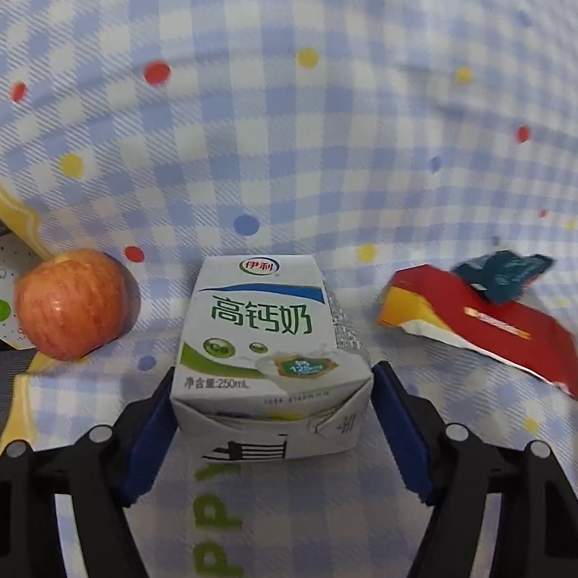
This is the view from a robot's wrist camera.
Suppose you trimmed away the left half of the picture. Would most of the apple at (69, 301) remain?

No

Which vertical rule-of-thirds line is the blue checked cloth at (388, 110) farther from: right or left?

Left

